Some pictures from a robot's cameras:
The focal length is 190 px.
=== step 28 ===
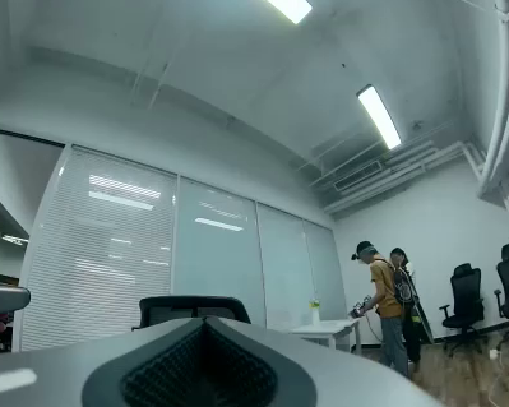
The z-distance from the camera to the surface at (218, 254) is 1.78 metres.
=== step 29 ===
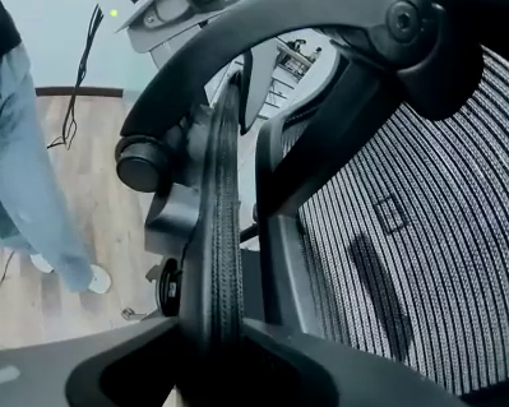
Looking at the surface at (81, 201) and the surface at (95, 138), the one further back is the surface at (95, 138).
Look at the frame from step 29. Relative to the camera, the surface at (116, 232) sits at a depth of 0.84 metres.
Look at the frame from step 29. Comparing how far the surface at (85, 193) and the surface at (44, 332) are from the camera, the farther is the surface at (85, 193).
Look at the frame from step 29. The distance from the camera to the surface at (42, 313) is 0.44 metres.
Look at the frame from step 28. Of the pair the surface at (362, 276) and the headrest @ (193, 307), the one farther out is the surface at (362, 276).
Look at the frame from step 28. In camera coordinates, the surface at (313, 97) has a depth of 2.37 metres.
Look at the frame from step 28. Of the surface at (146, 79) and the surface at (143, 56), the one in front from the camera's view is the surface at (143, 56).
